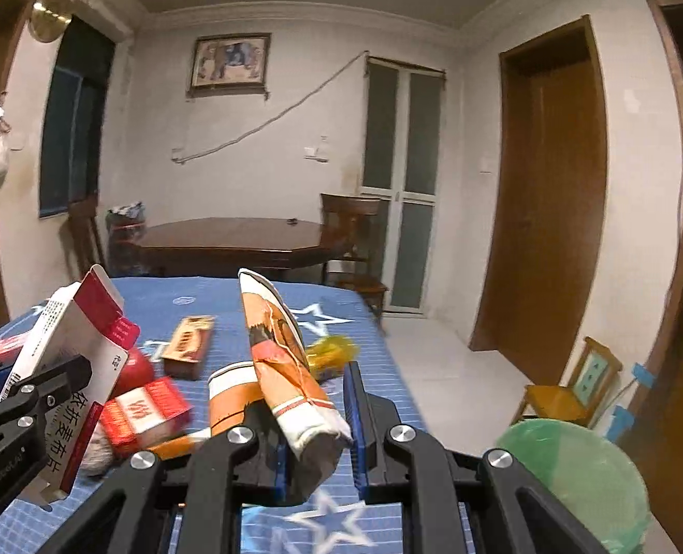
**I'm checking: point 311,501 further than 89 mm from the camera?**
yes

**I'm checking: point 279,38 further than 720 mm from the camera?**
yes

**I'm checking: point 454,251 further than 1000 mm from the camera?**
yes

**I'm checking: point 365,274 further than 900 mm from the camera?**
yes

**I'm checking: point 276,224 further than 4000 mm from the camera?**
no

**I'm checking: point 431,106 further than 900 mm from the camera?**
yes

